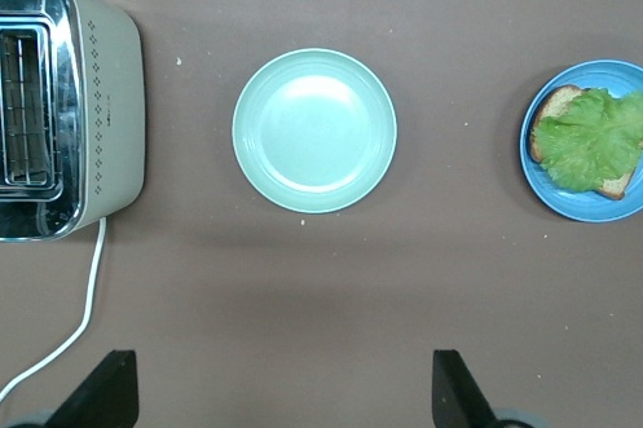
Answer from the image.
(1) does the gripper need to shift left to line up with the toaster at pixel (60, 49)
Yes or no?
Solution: Yes.
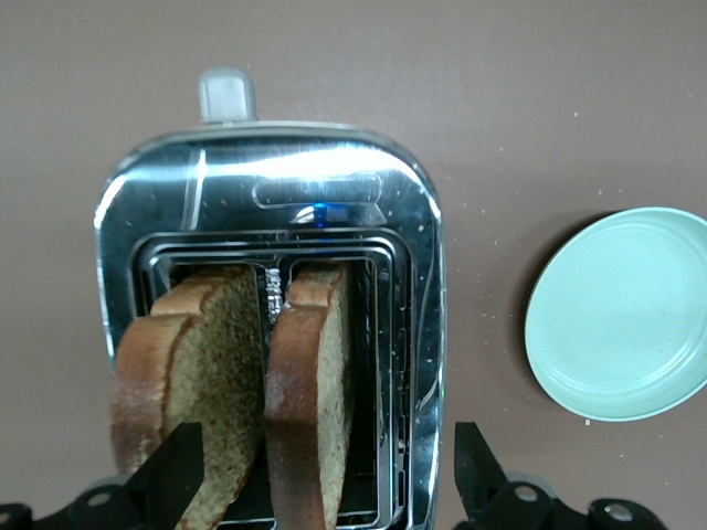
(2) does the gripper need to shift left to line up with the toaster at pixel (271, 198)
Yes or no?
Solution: Yes.
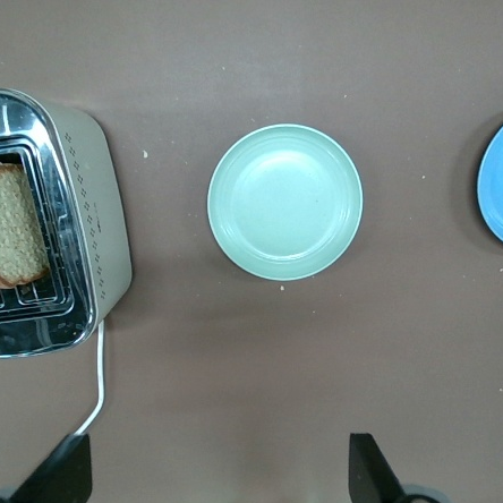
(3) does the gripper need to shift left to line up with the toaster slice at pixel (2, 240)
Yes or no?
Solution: Yes.
